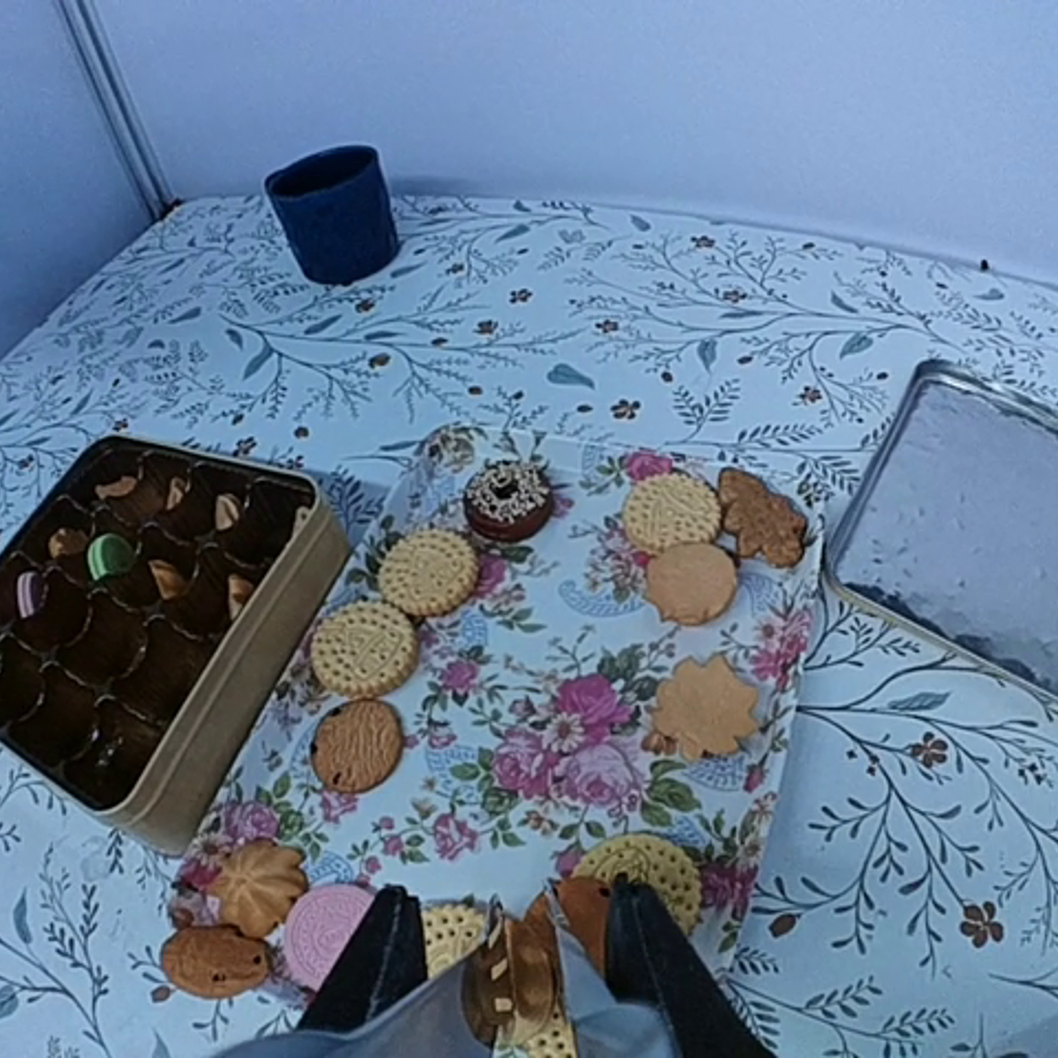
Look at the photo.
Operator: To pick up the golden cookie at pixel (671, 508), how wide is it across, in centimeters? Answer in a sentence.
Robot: From the image, the width of the golden cookie at pixel (671, 508) is estimated at 4.5 centimeters.
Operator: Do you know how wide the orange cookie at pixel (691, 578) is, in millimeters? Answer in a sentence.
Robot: The orange cookie at pixel (691, 578) measures 38 millimeters across.
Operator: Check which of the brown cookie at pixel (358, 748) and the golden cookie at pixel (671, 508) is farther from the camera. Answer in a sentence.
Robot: As for the brown cookie at pixel (358, 748) and the golden cookie at pixel (671, 508), the farther away is the golden cookie.
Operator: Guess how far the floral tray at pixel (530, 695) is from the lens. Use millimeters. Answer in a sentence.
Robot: The estimated depth of the floral tray at pixel (530, 695) from the camera is 310 millimeters.
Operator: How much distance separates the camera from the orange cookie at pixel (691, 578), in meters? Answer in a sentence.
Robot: From where the picture was taken, the orange cookie at pixel (691, 578) is about 0.317 meters away.
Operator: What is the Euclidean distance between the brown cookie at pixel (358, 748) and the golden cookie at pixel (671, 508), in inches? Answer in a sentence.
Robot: The golden cookie at pixel (671, 508) lies at a distance from the brown cookie at pixel (358, 748) of about 7.0 inches.
